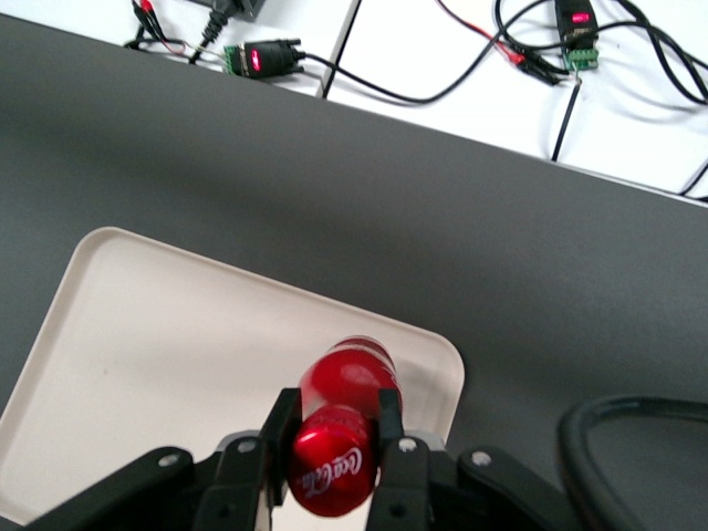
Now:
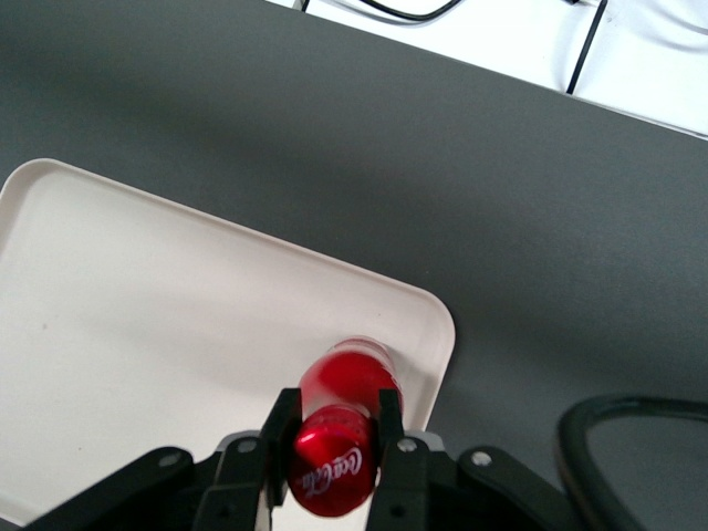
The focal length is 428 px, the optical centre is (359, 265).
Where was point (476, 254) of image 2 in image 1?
[480, 301]
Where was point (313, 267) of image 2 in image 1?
[339, 315]
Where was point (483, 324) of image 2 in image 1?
[489, 362]
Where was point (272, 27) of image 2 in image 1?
[299, 112]
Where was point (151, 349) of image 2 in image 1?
[198, 390]
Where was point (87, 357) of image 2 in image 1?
[143, 399]
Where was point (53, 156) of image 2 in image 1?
[115, 224]
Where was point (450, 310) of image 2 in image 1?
[459, 350]
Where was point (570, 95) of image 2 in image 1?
[555, 163]
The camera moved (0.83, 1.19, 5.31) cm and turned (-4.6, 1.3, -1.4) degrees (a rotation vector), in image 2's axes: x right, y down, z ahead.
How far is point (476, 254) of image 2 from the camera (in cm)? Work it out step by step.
Same point in image 1: (480, 301)
Lens distortion: small
Corrected for the turn = (480, 301) rotated by (4.6, -1.3, 1.4) degrees = (469, 269)
Disparity in y = 269 - 254 = 15 px
Pixels from centre = 269 - 265 = 4 px
Depth = (focal length * move down - pixels from centre * move ahead) / disparity = (428 * 1.19 - 4 * 5.31) / 15 = (509.32 - 21.24) / 15 = 488.08 / 15 = 32.5 cm
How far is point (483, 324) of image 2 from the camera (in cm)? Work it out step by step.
Same point in image 1: (489, 362)
Lens distortion: small
Corrected for the turn = (489, 362) rotated by (4.6, -1.3, 1.4) degrees = (475, 329)
Disparity in x = 475 - 483 = -8 px, too small to triangulate
Depth by eye ≈ 32.1 cm
